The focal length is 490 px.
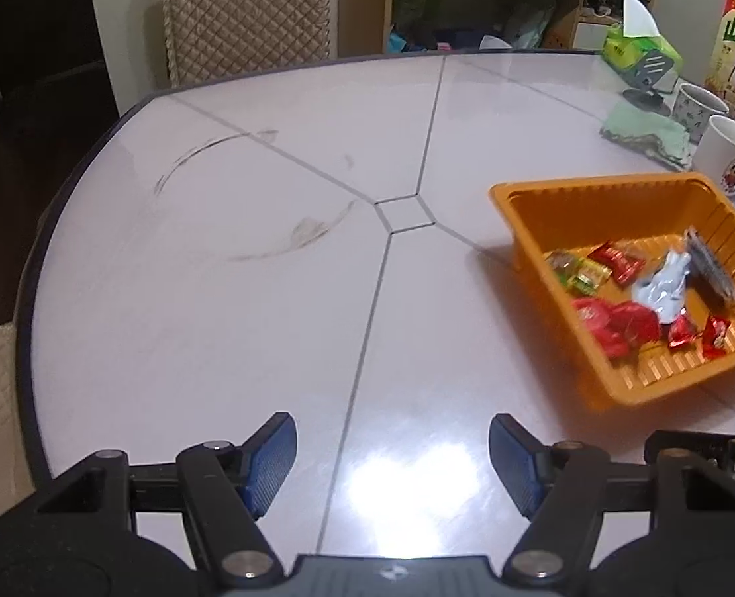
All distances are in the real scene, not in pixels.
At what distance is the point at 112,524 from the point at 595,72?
3.039 ft

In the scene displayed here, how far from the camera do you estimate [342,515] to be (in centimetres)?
28.9

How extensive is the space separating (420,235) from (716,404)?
1.013 feet

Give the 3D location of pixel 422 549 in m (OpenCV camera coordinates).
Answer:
(0.032, 0.154, 0.275)

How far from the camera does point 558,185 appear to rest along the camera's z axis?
398 mm

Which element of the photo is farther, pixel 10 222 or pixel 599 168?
pixel 10 222

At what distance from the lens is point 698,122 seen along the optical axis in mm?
579

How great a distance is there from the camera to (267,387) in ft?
1.137

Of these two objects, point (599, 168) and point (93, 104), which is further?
point (93, 104)

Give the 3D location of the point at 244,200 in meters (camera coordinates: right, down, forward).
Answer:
(-0.124, -0.097, 0.477)

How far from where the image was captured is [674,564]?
0.050 meters

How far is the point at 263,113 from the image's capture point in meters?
0.590

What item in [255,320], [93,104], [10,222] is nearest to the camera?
[255,320]

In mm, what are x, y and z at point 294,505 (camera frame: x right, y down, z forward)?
(-47, 131, 292)

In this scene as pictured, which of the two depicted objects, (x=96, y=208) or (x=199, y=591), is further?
(x=96, y=208)

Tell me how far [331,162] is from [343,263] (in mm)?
153

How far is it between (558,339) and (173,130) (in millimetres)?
512

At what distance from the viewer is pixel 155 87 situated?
137.2 centimetres

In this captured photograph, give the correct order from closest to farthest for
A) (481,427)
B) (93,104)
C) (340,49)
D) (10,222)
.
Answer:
1. (481,427)
2. (340,49)
3. (10,222)
4. (93,104)

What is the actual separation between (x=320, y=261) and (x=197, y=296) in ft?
0.360

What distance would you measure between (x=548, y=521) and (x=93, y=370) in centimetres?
37.4

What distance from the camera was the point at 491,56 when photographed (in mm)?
745

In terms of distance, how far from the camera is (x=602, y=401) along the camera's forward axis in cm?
31.2
